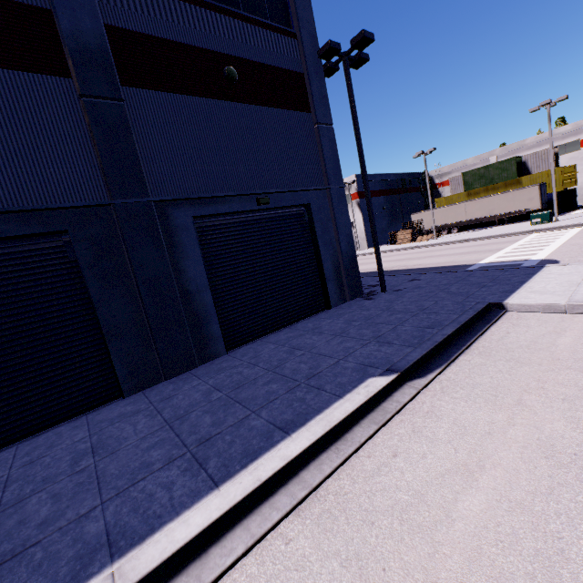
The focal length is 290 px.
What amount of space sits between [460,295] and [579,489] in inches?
305

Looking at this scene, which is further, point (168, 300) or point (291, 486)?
point (168, 300)

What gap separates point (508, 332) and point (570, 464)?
14.1 feet

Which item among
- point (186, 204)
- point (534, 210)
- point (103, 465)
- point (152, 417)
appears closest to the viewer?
point (103, 465)

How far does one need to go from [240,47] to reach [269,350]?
10103mm

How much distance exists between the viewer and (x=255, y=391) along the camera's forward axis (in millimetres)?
6355

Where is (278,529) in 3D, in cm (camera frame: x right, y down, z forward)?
(-15, 278, 340)

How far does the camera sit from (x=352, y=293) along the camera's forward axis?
12906 millimetres

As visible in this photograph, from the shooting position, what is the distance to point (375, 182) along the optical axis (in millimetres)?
45625

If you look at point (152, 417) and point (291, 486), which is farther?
point (152, 417)

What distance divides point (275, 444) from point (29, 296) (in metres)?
6.68

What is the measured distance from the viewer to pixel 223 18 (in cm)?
948

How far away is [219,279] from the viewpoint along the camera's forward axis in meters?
9.68

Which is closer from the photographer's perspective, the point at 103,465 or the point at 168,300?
the point at 103,465

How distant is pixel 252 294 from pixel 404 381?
20.1 feet

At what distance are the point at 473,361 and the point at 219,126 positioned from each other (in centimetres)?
970

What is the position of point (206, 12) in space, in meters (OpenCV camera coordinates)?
(-2.67, -8.74, 9.12)

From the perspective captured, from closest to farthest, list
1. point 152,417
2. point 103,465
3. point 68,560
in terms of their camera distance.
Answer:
1. point 68,560
2. point 103,465
3. point 152,417

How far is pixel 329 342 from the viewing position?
837 cm

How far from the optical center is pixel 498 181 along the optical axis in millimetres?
38719

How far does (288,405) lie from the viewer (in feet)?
18.0

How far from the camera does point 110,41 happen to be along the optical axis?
7539 mm

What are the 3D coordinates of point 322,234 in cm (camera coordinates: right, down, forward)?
(127, -236, 1210)
